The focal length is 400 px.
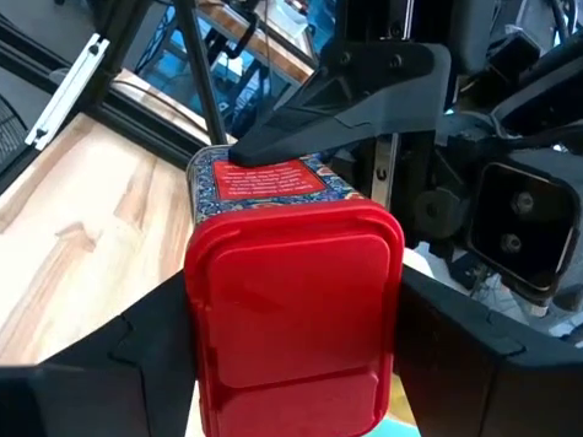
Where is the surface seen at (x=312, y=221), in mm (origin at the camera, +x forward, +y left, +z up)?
(83, -4, -1)

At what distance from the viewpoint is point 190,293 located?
0.081 meters

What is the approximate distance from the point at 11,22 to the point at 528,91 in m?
0.624

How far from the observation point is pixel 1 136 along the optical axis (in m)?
0.842

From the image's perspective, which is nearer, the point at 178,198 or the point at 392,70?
the point at 392,70

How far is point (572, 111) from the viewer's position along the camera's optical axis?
19.5cm

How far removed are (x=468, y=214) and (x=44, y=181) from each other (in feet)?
1.316

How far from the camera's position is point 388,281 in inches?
3.52

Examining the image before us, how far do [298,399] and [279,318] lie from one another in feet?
0.076

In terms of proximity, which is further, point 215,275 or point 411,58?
point 411,58

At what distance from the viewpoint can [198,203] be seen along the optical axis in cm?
9.5

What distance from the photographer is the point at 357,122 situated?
0.472 ft

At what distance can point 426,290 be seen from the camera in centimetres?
8.8

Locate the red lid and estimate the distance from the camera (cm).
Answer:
(203, 303), 8.1 cm

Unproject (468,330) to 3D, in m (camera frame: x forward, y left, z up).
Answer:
(0.070, -0.030, -0.019)

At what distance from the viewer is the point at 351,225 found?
0.280 feet

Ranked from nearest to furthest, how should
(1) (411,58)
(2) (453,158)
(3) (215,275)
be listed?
1. (3) (215,275)
2. (1) (411,58)
3. (2) (453,158)
